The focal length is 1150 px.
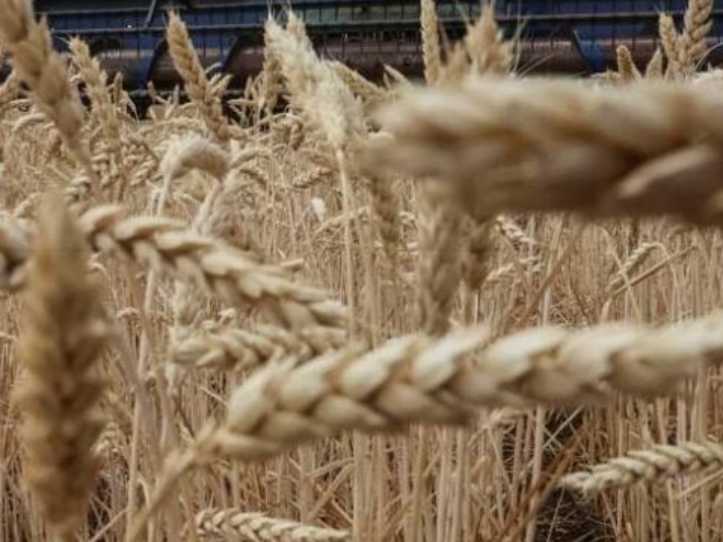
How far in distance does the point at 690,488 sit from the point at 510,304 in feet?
1.45

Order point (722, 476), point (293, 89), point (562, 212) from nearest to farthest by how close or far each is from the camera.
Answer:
point (562, 212) → point (293, 89) → point (722, 476)

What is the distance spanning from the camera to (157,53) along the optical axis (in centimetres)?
891

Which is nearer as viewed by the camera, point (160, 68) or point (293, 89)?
point (293, 89)

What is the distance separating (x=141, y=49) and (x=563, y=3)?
3313mm

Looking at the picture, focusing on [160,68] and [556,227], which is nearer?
[556,227]

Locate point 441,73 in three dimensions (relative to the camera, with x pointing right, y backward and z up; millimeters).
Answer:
(77, -1178, 198)

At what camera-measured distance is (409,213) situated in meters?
2.63

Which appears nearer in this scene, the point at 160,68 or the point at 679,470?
the point at 679,470

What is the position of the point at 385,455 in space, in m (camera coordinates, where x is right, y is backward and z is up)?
(0.03, -1.88, -0.29)

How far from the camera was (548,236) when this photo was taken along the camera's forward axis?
11.0 ft

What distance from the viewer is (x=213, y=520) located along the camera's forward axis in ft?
4.71

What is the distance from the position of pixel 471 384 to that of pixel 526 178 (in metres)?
0.20

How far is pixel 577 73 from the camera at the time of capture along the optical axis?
8777 millimetres

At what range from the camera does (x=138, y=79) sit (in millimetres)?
8895

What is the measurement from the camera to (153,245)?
2.35ft

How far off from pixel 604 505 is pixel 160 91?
695cm

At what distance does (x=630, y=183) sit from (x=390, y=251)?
96 centimetres

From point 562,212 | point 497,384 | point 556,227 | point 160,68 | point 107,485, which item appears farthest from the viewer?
point 160,68

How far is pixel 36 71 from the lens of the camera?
95 cm

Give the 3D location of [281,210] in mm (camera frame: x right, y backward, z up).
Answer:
(-223, -3171, 167)

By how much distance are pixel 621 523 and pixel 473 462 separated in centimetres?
93

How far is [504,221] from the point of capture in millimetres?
3024
